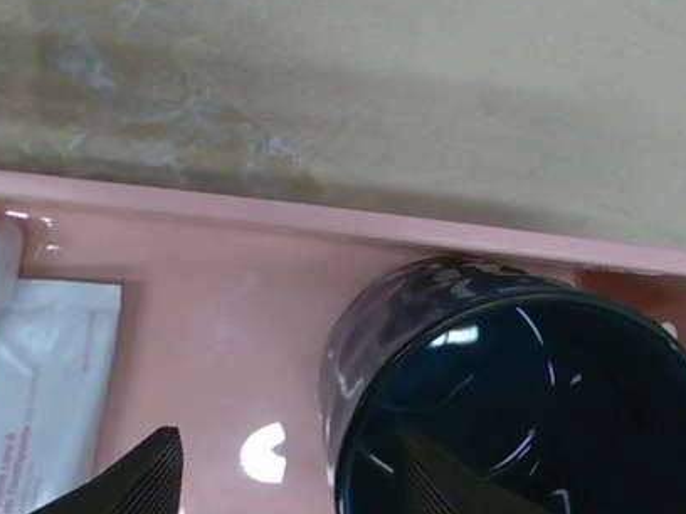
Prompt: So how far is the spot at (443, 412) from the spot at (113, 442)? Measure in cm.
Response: 11.0 centimeters

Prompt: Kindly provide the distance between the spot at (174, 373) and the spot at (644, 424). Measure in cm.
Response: 14.2 centimeters

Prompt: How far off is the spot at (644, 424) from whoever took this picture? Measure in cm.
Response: 19.0 centimeters

